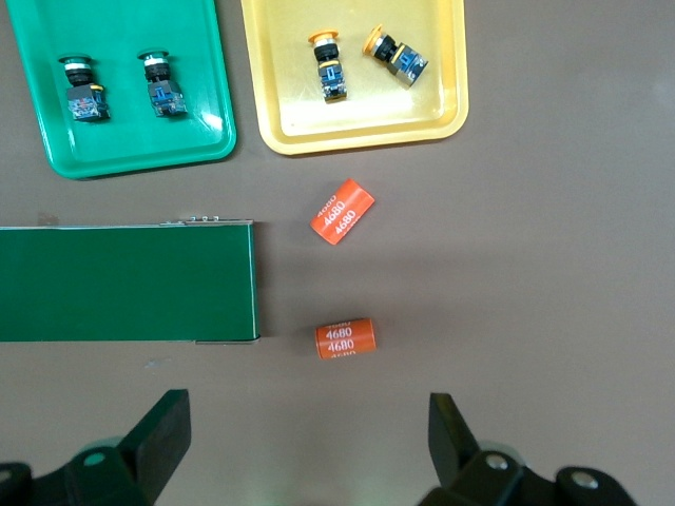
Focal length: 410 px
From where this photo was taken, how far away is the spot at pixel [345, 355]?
About 0.600 meters.
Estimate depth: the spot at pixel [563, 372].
0.598 meters.
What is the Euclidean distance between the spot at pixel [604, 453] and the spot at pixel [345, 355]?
About 0.430 meters.
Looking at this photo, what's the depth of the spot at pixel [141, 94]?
0.535 meters.
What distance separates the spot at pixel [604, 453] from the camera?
Estimated at 0.622 meters.
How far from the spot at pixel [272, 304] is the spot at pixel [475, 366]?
Somewhere around 0.310 meters.
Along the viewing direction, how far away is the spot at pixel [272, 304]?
Estimated at 0.587 meters.
